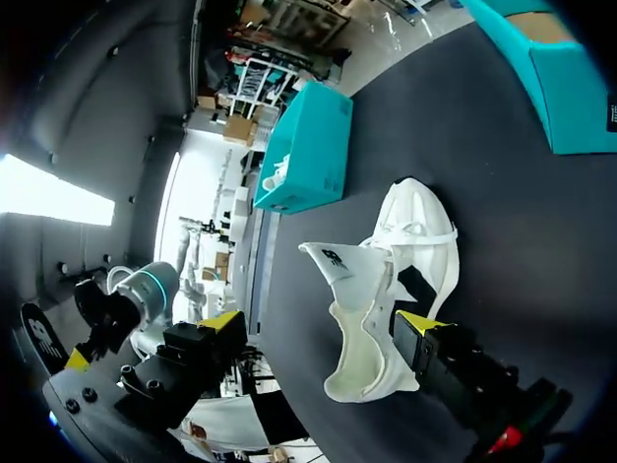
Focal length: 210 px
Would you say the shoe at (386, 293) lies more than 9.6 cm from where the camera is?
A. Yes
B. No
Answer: A
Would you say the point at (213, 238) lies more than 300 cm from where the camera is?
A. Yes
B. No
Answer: A
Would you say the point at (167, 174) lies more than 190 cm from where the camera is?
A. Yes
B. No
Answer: A
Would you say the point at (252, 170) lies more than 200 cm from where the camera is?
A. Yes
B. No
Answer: A
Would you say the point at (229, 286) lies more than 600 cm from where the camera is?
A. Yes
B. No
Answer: B
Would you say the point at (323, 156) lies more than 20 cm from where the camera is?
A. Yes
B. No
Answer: A
